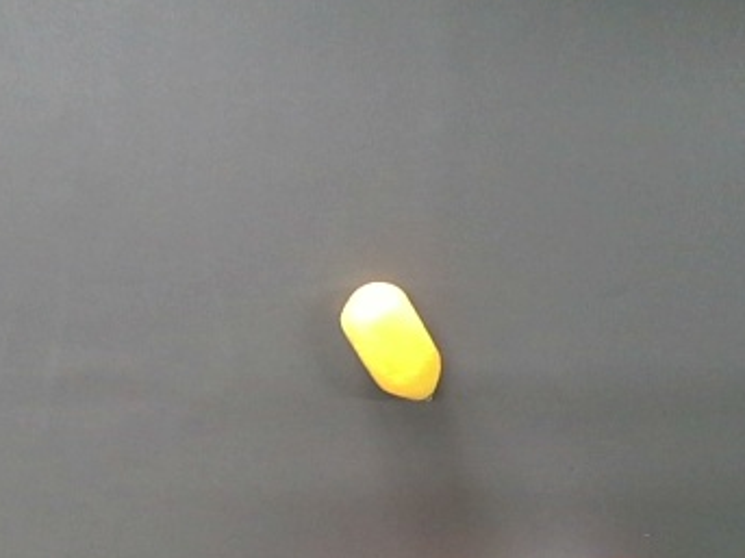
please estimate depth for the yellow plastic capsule 21.2 inches
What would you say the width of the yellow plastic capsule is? 1.8 inches
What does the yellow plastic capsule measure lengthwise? 3.4 inches
